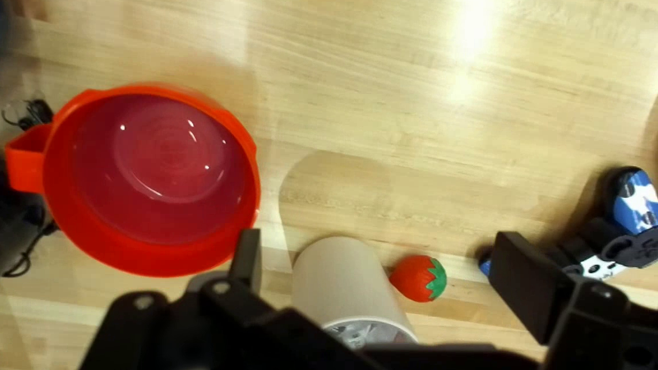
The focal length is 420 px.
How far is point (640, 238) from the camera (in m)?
0.347
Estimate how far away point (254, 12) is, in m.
0.297
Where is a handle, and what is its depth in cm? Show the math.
Pixel: (25, 147)
Opposite edges: (5, 153), (43, 158)
Apparent span = √((43 − 5)² + (158 − 153)²) = 38 px
True span ≈ 2.3 cm
Depth = focal length × true span ÷ apparent span = 420 × 2.3 ÷ 38 = 25.4 cm
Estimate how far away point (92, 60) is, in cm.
30.7
